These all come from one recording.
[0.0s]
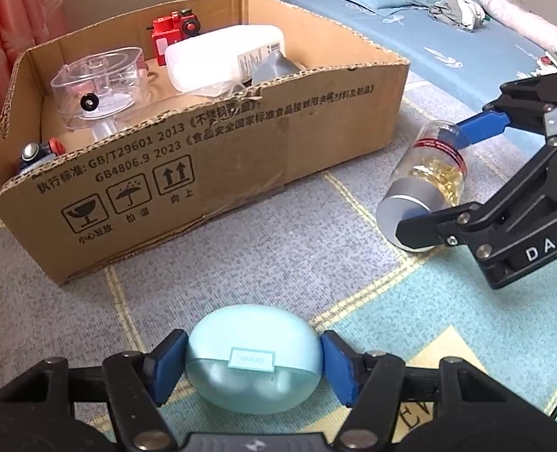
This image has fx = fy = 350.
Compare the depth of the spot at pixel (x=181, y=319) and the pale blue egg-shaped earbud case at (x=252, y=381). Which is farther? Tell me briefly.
The spot at pixel (x=181, y=319) is the more distant one.
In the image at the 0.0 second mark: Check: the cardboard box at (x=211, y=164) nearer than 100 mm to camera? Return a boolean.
False
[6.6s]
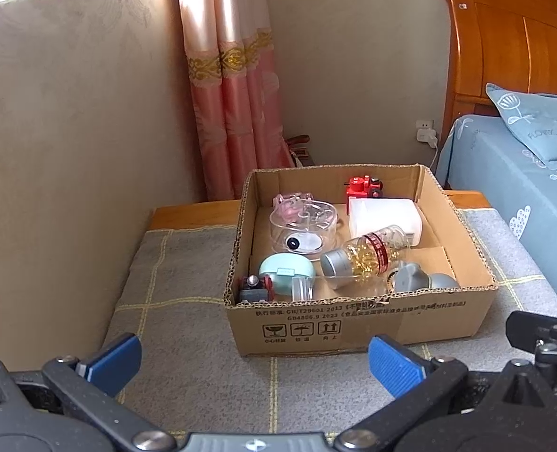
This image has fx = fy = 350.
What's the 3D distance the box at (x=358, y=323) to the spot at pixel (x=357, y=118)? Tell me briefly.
roughly 1279 mm
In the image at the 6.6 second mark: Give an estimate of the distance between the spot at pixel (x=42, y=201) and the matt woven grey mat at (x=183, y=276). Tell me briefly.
My estimate is 196 mm.
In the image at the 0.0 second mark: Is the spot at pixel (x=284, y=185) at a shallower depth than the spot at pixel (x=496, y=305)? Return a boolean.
False
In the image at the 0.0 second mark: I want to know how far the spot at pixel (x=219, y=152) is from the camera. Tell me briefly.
Around 174 mm.
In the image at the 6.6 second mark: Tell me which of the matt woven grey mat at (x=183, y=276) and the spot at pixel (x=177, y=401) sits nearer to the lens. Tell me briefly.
That would be the spot at pixel (x=177, y=401).
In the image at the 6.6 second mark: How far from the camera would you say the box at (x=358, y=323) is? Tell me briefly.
Its depth is about 293 mm.
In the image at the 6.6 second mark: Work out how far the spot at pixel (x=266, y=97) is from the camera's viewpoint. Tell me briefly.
About 1040 mm from the camera.
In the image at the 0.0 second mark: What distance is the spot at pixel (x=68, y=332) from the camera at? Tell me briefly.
It's 153 mm away.
